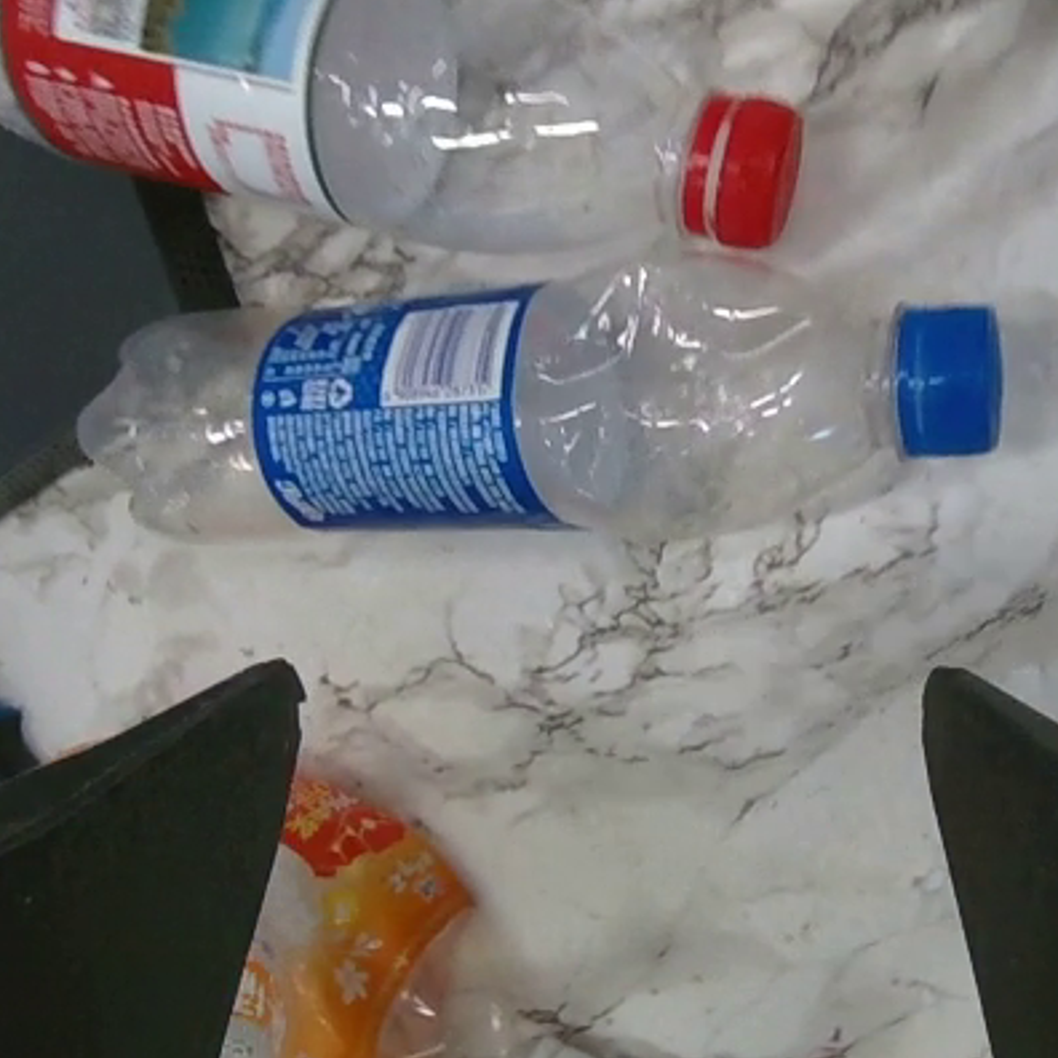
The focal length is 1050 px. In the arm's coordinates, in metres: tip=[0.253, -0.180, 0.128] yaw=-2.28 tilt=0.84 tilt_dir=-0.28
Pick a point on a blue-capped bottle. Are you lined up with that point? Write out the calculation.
Blue-capped bottle: at (682, 396)
Where the gripper would land if it went straight down: (837, 578)
Error right in the image ≈ -0.019 m
Error up in the image ≈ 0.043 m
Image right, in the arm's axes = (cos(yaw), sin(yaw)) = (cos(-2.28), sin(-2.28)) = (-0.651, -0.759)
Image up, in the arm's axes = (-sin(yaw), cos(yaw)) = (0.759, -0.651)
Move = error right × image right + error up × image up = -0.019 × (-0.651, -0.759) + 0.043 × (0.759, -0.651) = (0.045, -0.014) m
Goal = tip + move = (0.253, -0.180) + (0.045, -0.014) = (0.298, -0.194) m
Length of the move = √(0.045² + (-0.014)²) = 0.047 m
Lined up (within 0.02 m)? 0.047 ≥ 0.02, so no
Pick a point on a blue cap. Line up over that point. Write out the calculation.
Blue cap: at (949, 370)
Where the gripper would land if it went straight down: (837, 578)
Error right in the image ≈ 0.033 m
Error up in the image ≈ 0.048 m
Image right, in the arm's axes = (cos(yaw), sin(yaw)) = (cos(-2.28), sin(-2.28)) = (-0.651, -0.759)
Image up, in the arm's axes = (-sin(yaw), cos(yaw)) = (0.759, -0.651)
Move = error right × image right + error up × image up = 0.033 × (-0.651, -0.759) + 0.048 × (0.759, -0.651) = (0.015, -0.056) m
Goal = tip + move = (0.253, -0.180) + (0.015, -0.056) = (0.268, -0.236) m
Length of the move = √(0.015² + (-0.056)²) = 0.058 m
Lined up to begin with (within 0.02 m)? 0.058 ≥ 0.02, so no
